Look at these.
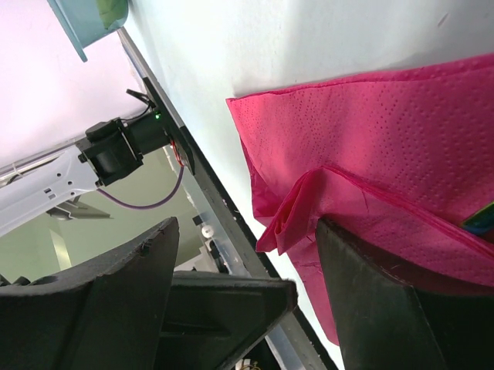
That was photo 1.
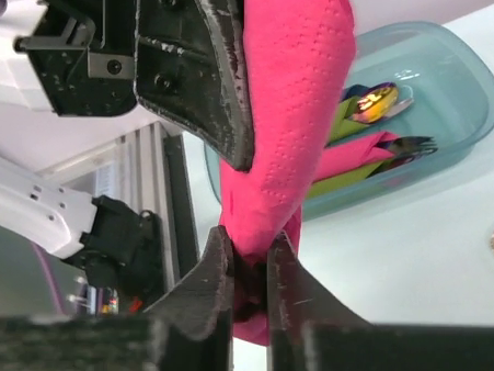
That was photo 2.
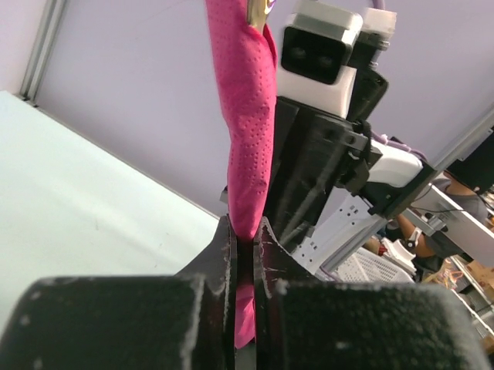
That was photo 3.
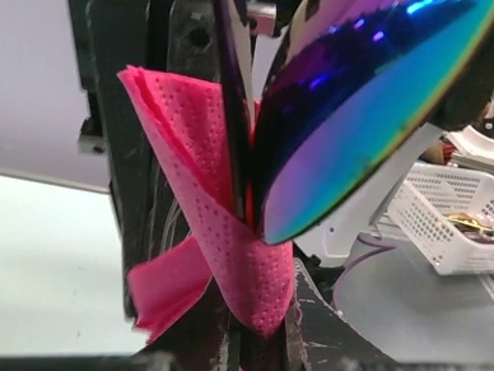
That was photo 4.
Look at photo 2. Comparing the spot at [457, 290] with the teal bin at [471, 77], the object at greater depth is the teal bin at [471, 77].
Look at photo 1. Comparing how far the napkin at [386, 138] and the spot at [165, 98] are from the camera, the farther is the spot at [165, 98].
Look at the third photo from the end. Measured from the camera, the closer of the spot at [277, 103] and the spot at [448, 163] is the spot at [277, 103].
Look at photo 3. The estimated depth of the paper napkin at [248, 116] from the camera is 9.0 cm.
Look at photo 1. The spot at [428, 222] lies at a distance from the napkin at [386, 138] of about 2.6 cm.
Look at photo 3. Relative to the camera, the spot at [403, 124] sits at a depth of 80.8 cm.
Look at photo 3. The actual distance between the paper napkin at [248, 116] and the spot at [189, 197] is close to 86.4 cm.
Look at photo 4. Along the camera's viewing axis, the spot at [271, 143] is 8.5 cm out.
